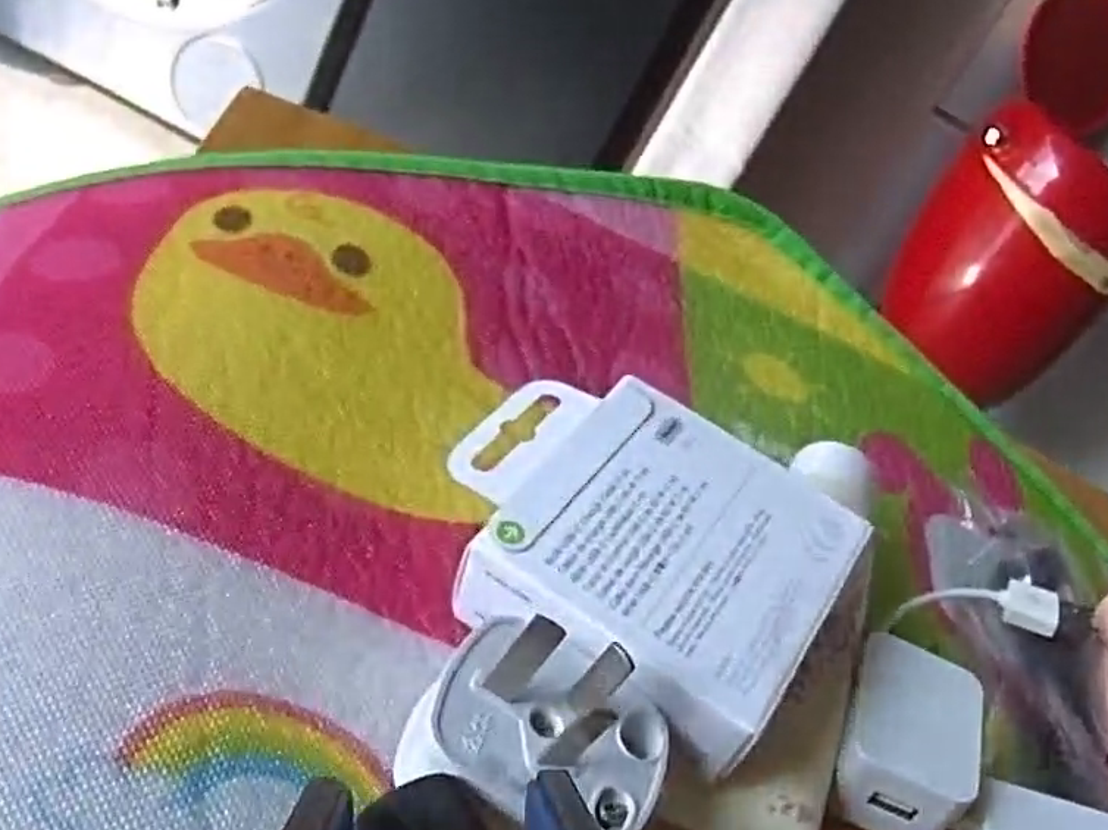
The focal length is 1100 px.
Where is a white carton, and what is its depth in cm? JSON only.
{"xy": [638, 526], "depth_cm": 22.6}
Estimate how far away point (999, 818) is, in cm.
23.5
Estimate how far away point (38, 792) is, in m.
0.168
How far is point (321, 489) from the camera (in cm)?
24.2
